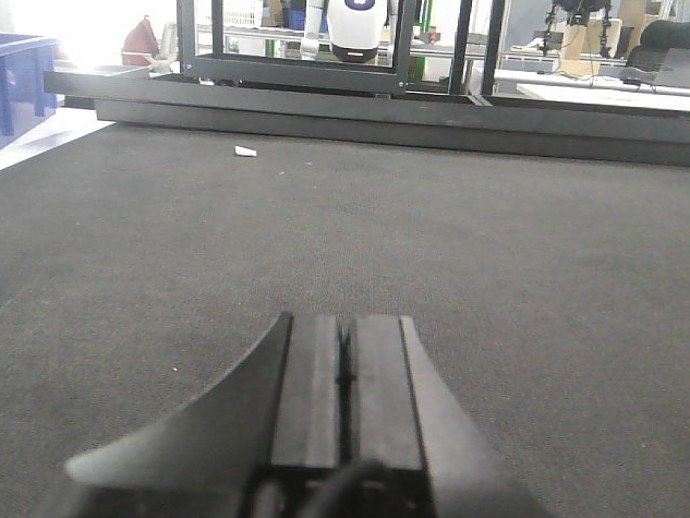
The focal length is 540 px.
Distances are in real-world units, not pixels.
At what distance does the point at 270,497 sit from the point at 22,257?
0.475 metres

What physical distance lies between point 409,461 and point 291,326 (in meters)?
0.040

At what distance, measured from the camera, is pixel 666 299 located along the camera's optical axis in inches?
19.15

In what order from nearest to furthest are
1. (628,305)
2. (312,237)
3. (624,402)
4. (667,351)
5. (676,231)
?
(624,402), (667,351), (628,305), (312,237), (676,231)

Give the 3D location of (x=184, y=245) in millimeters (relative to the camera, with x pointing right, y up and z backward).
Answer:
(-152, 12, -507)

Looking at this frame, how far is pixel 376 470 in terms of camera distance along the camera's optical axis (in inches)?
2.95

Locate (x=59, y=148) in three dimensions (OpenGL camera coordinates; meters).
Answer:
(-0.420, 0.162, -0.784)

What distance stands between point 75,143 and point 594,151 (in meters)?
0.859

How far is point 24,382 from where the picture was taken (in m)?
0.318

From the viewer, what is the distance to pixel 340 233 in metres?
0.565

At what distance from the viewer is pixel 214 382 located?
0.333 metres

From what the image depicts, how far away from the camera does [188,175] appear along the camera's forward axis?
2.327ft

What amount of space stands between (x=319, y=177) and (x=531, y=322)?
1.290 ft

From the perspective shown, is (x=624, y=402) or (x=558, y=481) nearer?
(x=558, y=481)

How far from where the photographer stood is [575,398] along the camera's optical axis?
35.0cm

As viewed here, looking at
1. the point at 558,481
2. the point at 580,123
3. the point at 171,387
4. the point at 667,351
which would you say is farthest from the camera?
the point at 580,123

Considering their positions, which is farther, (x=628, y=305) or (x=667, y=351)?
(x=628, y=305)

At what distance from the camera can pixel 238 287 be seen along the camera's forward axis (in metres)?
0.441

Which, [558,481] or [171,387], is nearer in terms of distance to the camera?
[558,481]

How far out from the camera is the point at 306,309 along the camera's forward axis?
0.418 meters

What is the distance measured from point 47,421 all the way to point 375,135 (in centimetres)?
75.6

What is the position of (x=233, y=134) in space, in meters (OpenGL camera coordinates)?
(-0.195, 0.218, -0.936)

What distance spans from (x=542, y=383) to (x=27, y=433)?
30.3cm
